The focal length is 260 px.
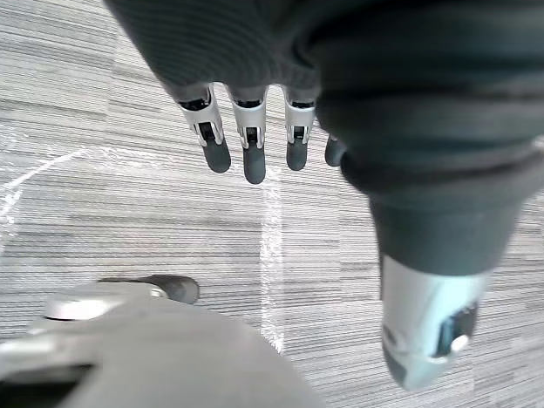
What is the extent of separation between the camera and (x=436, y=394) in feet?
2.114

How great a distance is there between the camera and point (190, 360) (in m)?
0.160

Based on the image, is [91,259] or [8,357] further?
[91,259]

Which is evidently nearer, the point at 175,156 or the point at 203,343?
the point at 203,343

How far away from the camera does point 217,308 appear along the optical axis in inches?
20.00

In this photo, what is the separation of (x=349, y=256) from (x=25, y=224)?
24.68 inches

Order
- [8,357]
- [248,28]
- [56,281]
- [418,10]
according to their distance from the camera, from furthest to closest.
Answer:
1. [56,281]
2. [8,357]
3. [248,28]
4. [418,10]

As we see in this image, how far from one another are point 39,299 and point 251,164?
48.2cm

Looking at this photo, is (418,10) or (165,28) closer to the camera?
(418,10)

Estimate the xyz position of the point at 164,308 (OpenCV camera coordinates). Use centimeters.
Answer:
(-10.5, 10.2, 25.7)

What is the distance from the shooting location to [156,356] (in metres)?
0.160

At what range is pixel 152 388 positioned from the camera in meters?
0.135

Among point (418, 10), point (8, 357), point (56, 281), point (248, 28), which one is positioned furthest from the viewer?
point (56, 281)

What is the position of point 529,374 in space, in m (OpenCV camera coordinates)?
(0.813, 0.537, 0.774)

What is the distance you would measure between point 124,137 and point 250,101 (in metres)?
0.465

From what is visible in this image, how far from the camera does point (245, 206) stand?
55.6 centimetres

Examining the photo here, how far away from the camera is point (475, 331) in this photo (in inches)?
28.24

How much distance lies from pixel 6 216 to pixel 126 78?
318 mm

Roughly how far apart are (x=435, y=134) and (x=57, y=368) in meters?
0.214

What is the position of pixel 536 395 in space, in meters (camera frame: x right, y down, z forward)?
(0.844, 0.611, 0.774)

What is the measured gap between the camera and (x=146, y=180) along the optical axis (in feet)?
1.657

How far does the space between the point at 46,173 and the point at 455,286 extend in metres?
0.594

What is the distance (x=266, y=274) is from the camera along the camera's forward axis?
548 millimetres
